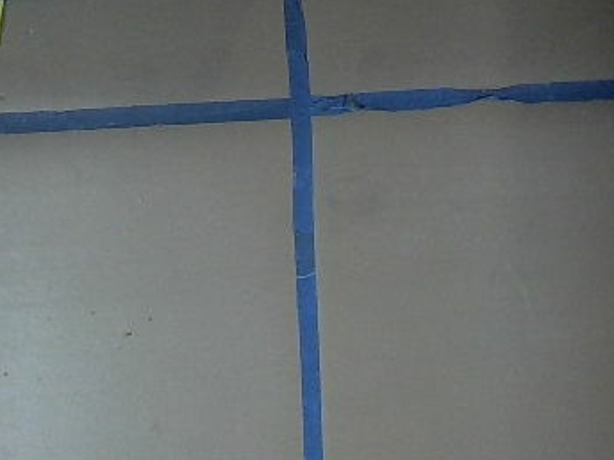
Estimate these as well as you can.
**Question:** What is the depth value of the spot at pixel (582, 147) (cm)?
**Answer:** around 43.3 cm

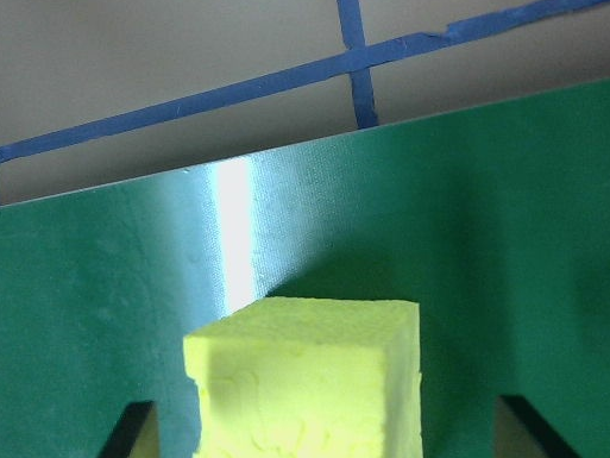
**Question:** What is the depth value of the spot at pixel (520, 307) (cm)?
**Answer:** around 18.1 cm

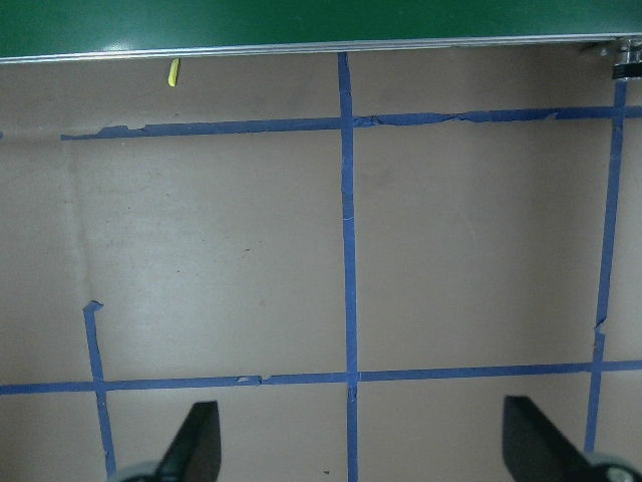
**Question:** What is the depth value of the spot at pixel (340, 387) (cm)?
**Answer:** around 45.8 cm

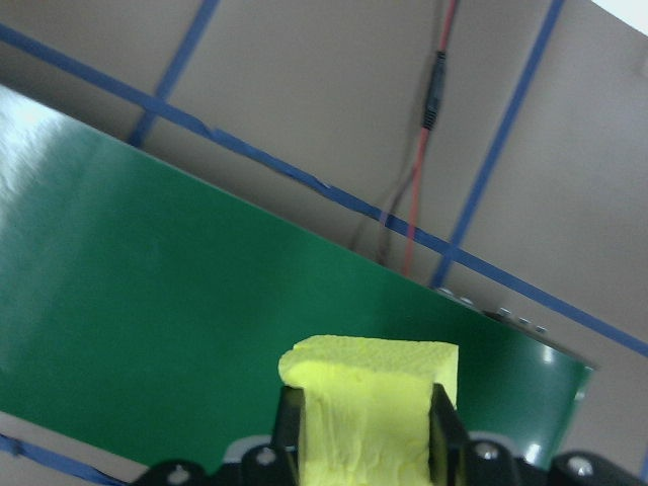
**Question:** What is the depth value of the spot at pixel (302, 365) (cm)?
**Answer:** around 15.1 cm

